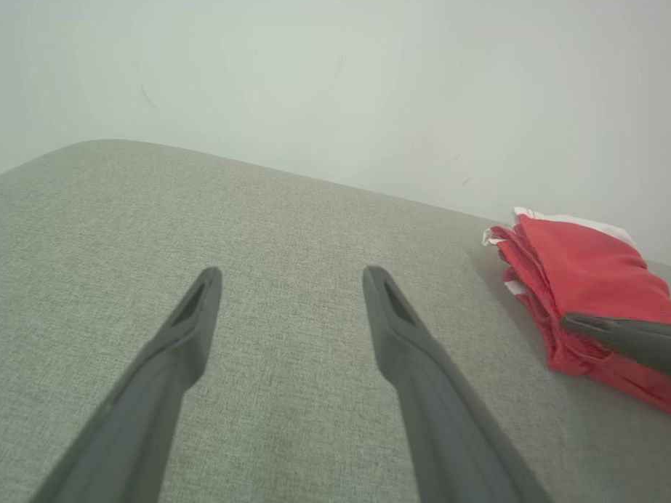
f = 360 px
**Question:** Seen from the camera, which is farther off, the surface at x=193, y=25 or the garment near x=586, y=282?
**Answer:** surface at x=193, y=25

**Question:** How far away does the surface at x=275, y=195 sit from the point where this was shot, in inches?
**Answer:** 15.2

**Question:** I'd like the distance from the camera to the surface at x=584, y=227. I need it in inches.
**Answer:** 13.4

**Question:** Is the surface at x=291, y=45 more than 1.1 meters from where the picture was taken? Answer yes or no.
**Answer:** No.

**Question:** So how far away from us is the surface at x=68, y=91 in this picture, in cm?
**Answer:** 57.8

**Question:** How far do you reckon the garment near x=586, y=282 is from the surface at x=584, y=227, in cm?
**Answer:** 7.5

